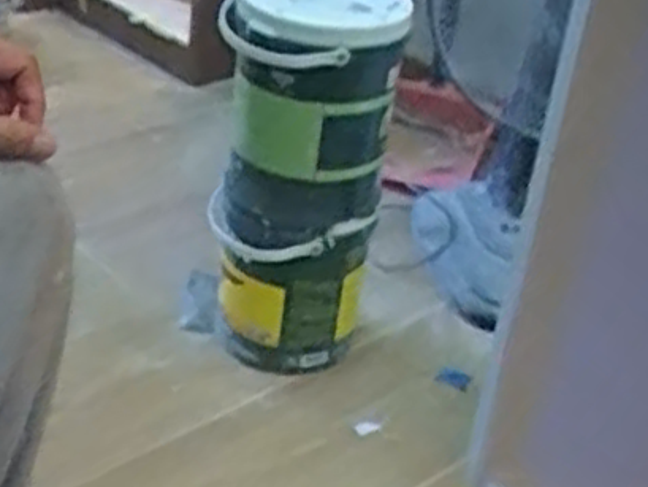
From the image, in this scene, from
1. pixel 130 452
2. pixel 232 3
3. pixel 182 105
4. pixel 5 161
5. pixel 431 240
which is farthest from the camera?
pixel 182 105

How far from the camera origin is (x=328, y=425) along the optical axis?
45.62 inches

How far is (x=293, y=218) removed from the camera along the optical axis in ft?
3.637

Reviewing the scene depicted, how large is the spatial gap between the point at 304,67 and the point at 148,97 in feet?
2.799

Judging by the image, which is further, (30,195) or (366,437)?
(366,437)

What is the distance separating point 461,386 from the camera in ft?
4.017

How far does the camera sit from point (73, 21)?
1.963m

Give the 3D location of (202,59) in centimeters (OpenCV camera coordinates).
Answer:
(-21.1, -31.8, 182.0)

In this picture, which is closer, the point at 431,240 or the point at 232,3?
the point at 232,3

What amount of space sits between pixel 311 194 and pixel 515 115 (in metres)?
0.390

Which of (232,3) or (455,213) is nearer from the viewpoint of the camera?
(232,3)

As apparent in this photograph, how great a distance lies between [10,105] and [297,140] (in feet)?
1.613

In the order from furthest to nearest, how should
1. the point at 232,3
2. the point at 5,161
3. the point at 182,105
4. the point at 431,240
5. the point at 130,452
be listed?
the point at 182,105, the point at 431,240, the point at 130,452, the point at 232,3, the point at 5,161

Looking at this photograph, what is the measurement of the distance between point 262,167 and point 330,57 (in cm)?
15.4

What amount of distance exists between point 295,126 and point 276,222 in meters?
0.108

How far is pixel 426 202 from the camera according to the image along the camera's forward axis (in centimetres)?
154.9

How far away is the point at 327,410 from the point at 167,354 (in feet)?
0.669

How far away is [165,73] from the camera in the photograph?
1839mm

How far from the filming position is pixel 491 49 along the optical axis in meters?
1.459

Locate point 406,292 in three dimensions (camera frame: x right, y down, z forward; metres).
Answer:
(0.110, 0.066, 1.424)

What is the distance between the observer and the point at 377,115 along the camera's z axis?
110.1 cm

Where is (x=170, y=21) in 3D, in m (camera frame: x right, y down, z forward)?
(-0.274, -0.396, 1.877)

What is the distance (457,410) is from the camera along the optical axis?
1172 millimetres
